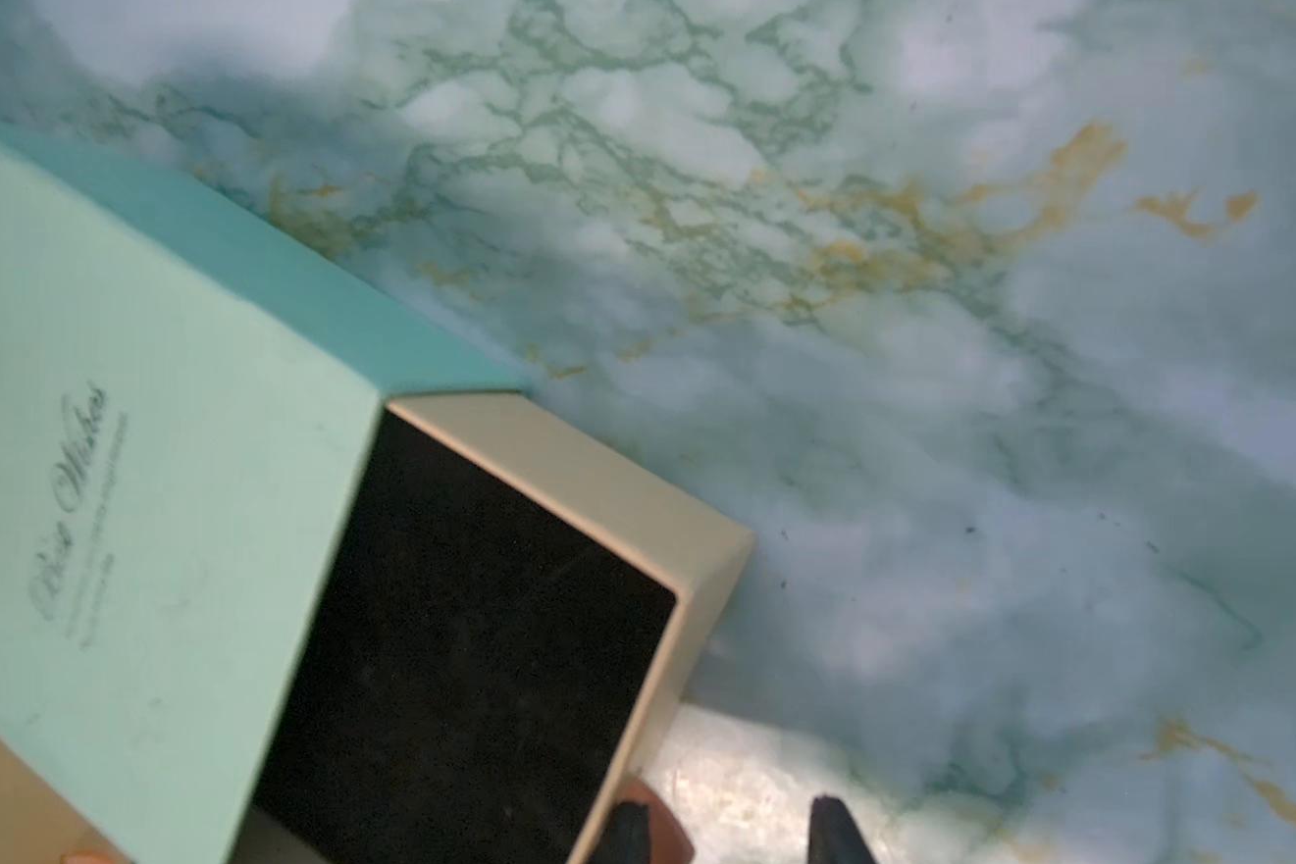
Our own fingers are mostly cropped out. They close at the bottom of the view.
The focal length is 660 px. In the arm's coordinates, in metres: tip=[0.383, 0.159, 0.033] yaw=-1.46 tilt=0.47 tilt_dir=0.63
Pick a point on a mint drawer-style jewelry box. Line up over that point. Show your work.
Mint drawer-style jewelry box: at (316, 608)
Spot straight below the gripper: (743, 764)
Offset right in the image: about -0.056 m
Offset up in the image: about 0.030 m
Image right, in the arm's axes = (cos(yaw), sin(yaw)) = (cos(-1.46), sin(-1.46)) = (0.111, -0.994)
Image up, in the arm's axes = (-sin(yaw), cos(yaw)) = (0.994, 0.111)
Move = offset right * image right + offset up * image up = -0.056 * (0.111, -0.994) + 0.030 * (0.994, 0.111) = (0.024, 0.059) m
New position = tip + move = (0.383, 0.159) + (0.024, 0.059) = (0.407, 0.218) m
Distance to move = sqrt(0.024^2 + 0.059^2) = 0.064 m
Lined up before the move (within 0.02 m)? 0.064 >= 0.02, so no
